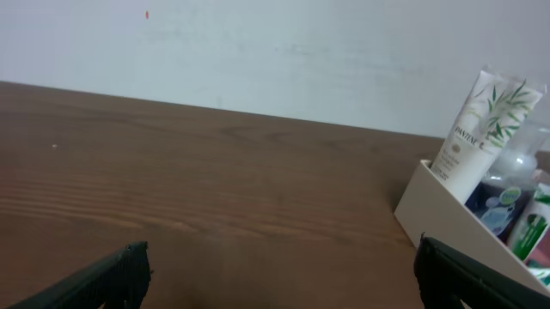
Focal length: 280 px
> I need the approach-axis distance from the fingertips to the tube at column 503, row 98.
19.1 cm
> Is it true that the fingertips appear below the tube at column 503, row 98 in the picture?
yes
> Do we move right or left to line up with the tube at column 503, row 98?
right
